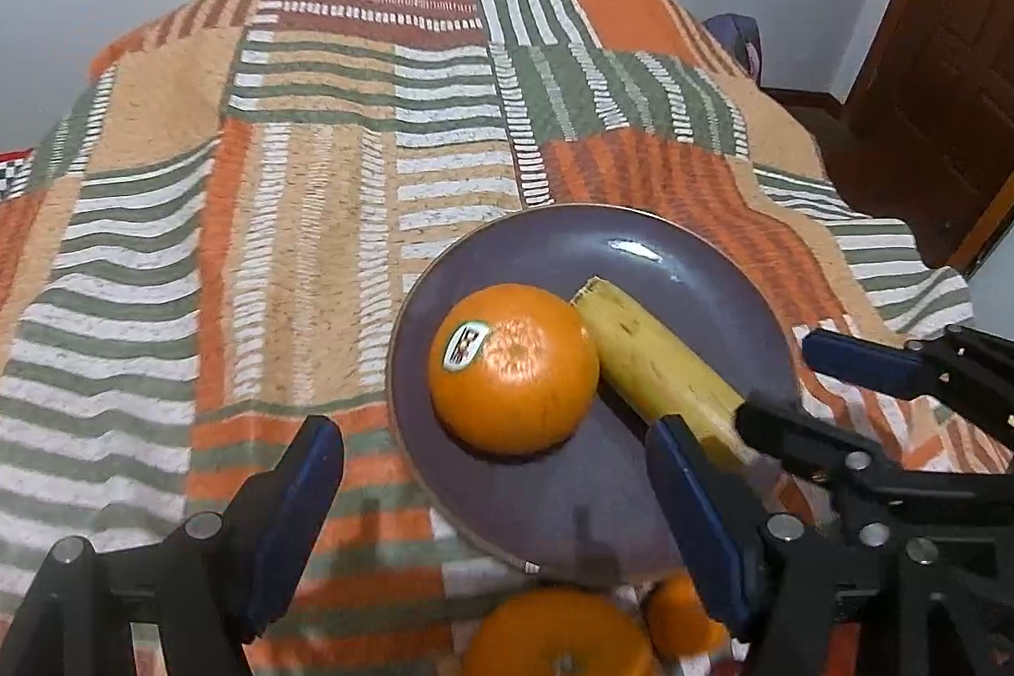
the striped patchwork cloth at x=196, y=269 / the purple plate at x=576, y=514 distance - 22.4cm
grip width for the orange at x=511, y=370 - 6.6cm
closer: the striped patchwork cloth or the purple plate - the purple plate
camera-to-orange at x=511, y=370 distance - 18.2cm
